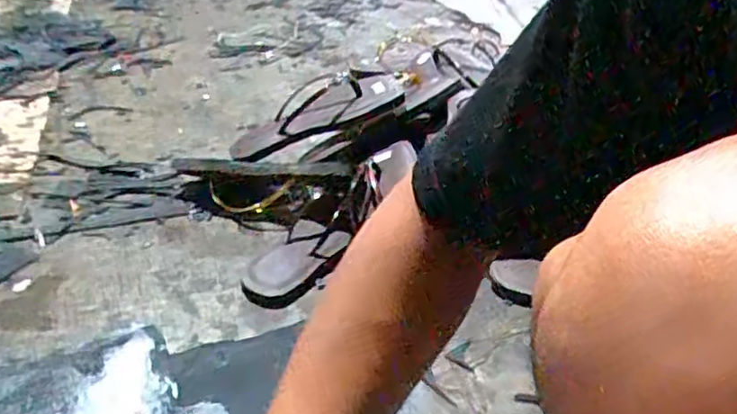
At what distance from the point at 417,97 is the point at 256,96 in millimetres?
390

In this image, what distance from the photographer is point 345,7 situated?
152.1 centimetres

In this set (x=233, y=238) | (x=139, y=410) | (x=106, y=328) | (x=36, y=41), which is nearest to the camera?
(x=139, y=410)

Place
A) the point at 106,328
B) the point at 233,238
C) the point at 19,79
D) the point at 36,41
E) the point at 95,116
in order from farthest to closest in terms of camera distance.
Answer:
1. the point at 36,41
2. the point at 19,79
3. the point at 95,116
4. the point at 233,238
5. the point at 106,328

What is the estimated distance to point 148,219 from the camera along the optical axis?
824 millimetres

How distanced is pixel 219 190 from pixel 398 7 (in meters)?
0.83

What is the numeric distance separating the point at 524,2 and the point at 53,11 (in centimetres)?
111.7

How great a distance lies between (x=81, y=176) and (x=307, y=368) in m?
0.68

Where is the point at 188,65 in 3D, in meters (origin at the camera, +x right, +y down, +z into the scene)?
(-0.349, -0.274, 1.246)

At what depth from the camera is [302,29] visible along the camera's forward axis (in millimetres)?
1388

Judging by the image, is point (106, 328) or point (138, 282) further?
point (138, 282)

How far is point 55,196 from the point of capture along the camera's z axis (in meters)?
0.85

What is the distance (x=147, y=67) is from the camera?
1.25m

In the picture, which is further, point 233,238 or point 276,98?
point 276,98

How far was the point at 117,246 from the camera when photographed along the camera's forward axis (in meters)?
0.78

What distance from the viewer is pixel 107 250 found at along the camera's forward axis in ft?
2.52

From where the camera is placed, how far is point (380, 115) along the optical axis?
85.0 cm

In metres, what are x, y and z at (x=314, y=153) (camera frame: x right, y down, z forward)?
(-0.070, -0.069, 0.842)

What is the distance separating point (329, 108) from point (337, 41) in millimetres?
570

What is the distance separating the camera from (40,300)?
0.69m

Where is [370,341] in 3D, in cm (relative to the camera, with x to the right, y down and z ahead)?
(0.1, 7.1, 34.4)

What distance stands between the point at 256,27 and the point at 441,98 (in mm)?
655

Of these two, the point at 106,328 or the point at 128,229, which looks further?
the point at 128,229
